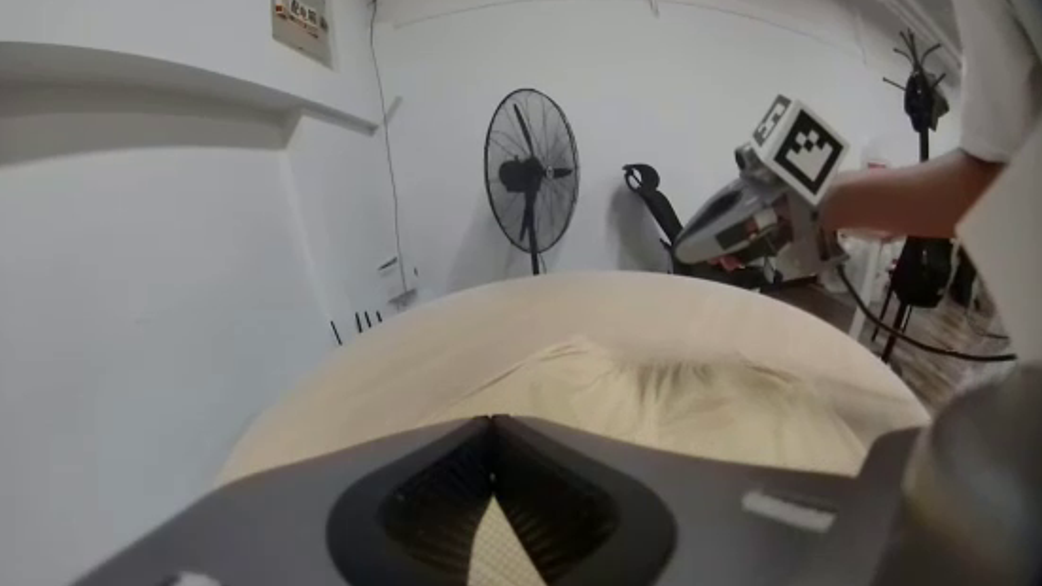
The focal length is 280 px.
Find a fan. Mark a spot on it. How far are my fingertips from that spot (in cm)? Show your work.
Where the fingertips would meet: pixel (502, 410), depth ≈ 11.0 cm
Fan: pixel (528, 140), depth ≈ 119.5 cm
Ahead = object depth − fingertip depth = 119.5 − 11.0 = 108.5 cm
Right of the fingertips ≈ 19.7 cm
Down from the fingertips ≈ -67.6 cm
Straight-line distance = √(ahead² + right² + down²) = √(108.5² + 19.7² + (-67.6)²) = 129.3 cm
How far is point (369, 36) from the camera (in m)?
1.327
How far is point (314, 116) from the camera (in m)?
0.987
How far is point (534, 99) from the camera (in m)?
1.155
